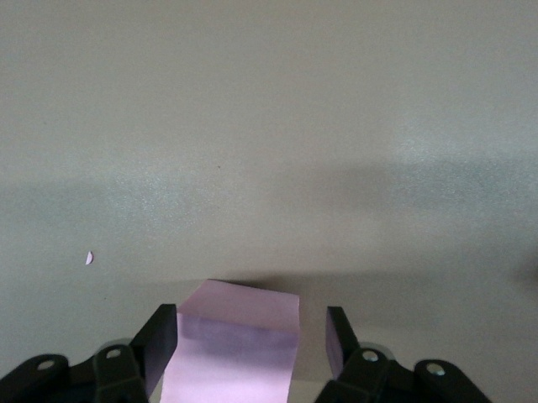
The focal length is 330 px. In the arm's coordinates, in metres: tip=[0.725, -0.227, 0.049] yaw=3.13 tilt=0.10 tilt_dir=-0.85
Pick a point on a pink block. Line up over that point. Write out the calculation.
Pink block: pixel (236, 345)
Going straight down, the gripper lands at: (251, 328)
Offset right in the image ≈ -0.006 m
Offset up in the image ≈ -0.004 m
Image right, in the arm's axes = (cos(yaw), sin(yaw)) = (cos(3.13), sin(3.13)) = (-1.000, 0.012)
Image up, in the arm's axes = (-sin(yaw), cos(yaw)) = (-0.012, -1.000)
Move = offset right · image right + offset up · image up = -0.006 · (-1.000, 0.012) + (-0.004) · (-0.012, -1.000) = (0.006, 0.004) m
Goal = tip + move = (0.725, -0.227) + (0.006, 0.004) = (0.731, -0.223) m
Distance to move = √(0.006² + 0.004²) = 0.007 m
Lined up before the move (within 0.02 m)? 0.007 < 0.02, so yes
